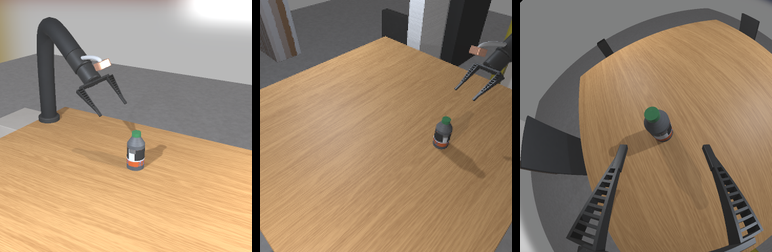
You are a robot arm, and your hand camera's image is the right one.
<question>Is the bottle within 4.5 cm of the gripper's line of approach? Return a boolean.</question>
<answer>true</answer>
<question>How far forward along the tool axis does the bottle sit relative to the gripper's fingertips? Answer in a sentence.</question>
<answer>It's 10.0 cm.</answer>
